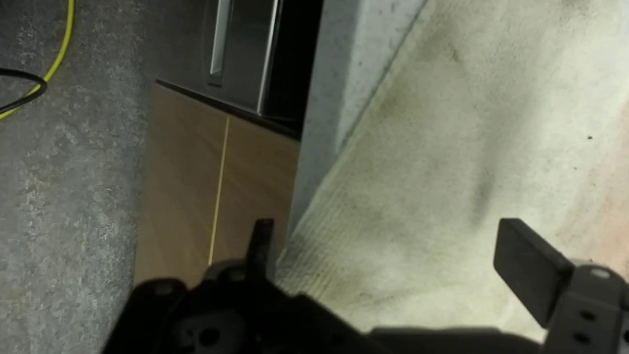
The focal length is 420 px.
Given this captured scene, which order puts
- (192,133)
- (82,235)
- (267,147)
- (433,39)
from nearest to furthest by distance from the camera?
(433,39) < (267,147) < (192,133) < (82,235)

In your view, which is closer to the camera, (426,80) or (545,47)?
(426,80)

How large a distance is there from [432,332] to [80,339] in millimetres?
1155

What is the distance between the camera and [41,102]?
2.846 ft

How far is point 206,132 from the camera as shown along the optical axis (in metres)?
0.396

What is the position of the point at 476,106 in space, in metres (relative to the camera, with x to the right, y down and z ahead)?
(0.065, -0.028, 0.172)

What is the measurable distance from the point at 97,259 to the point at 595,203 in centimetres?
102.7

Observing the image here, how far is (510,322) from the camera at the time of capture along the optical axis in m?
0.218

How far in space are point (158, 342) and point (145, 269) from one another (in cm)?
72.6

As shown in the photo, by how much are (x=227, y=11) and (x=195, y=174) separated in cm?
19.9

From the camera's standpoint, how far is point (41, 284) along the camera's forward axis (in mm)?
949

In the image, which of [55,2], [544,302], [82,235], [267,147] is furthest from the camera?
[82,235]

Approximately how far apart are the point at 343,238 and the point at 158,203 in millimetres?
574

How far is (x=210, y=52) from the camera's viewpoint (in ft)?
0.973

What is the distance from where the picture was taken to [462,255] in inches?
7.48

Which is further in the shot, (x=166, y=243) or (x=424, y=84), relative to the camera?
(x=166, y=243)

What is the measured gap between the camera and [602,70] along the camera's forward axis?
0.199m

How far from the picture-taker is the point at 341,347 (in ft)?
0.272

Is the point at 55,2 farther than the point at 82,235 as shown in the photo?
No

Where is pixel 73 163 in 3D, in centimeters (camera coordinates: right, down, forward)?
(-53.1, -3.0, 92.0)

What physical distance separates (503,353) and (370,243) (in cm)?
7.9

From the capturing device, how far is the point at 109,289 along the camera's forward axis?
40.12 inches

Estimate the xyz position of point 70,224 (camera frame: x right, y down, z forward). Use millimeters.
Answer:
(-553, 108, 947)
